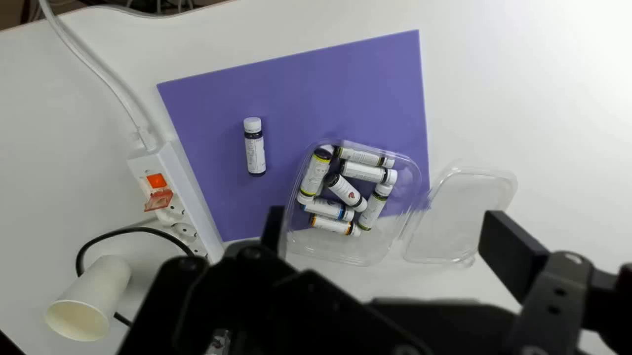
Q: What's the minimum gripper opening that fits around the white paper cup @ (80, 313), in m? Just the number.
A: 0.077
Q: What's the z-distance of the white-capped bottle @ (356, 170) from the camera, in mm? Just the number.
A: 483
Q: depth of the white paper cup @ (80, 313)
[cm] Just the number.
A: 55.8
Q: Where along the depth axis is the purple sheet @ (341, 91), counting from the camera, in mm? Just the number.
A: 456
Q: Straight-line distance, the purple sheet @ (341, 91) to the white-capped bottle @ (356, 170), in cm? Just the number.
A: 10.5
